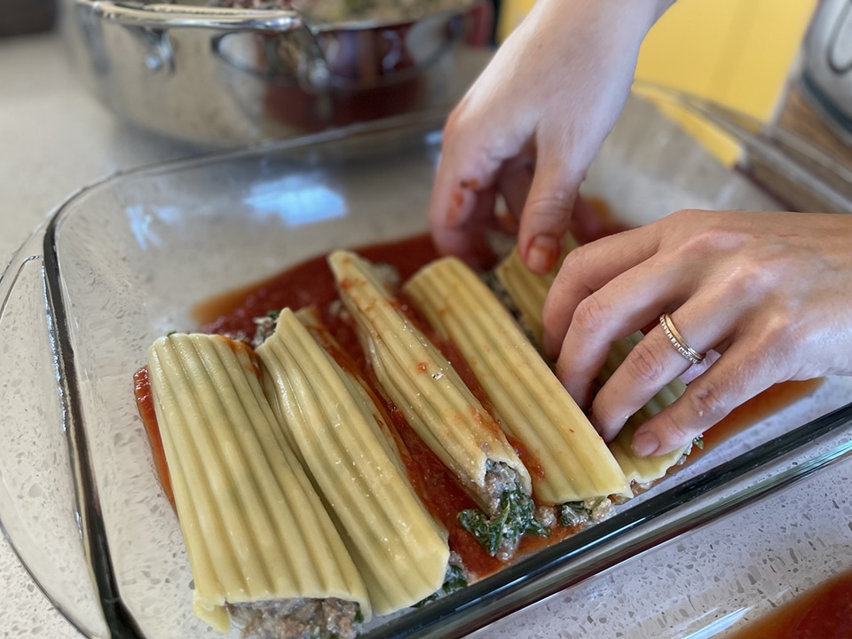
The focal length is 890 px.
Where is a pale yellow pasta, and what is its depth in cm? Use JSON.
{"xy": [352, 469], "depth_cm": 28.6}
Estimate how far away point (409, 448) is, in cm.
30.4
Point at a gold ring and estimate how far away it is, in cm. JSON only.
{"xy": [678, 340], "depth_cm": 26.9}
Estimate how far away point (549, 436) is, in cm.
29.5
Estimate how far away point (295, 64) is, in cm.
39.9
